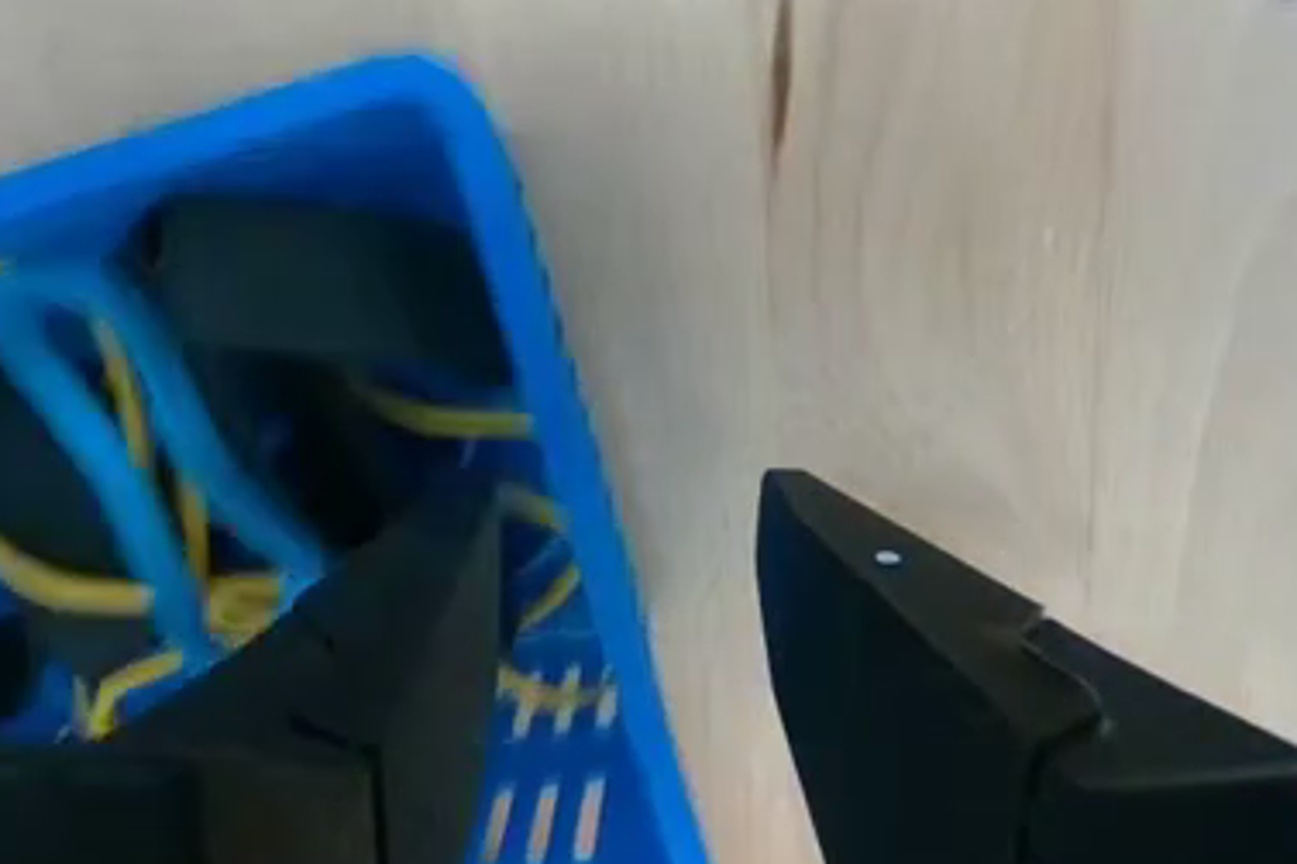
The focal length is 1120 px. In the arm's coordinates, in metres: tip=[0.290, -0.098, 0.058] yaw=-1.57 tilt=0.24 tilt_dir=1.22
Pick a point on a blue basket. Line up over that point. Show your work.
Blue basket: at (70, 524)
Going straight down, the gripper lands at: (686, 339)
Gap right in the image ≈ -0.086 m
Gap up in the image ≈ -0.023 m
Image right, in the arm's axes = (cos(yaw), sin(yaw)) = (cos(-1.57), sin(-1.57)) = (0.001, -1.000)
Image up, in the arm's axes = (-sin(yaw), cos(yaw)) = (1.000, 0.001)
Move = gap right × image right + gap up × image up = -0.086 × (0.001, -1.000) + (-0.023) × (1.000, 0.001) = (-0.023, 0.086) m
Goal = tip + move = (0.290, -0.098) + (-0.023, 0.086) = (0.267, -0.012) m
Length of the move = √((-0.023)² + 0.086²) = 0.089 m
Lined up to begin with (within 0.02 m)? 0.089 ≥ 0.02, so no
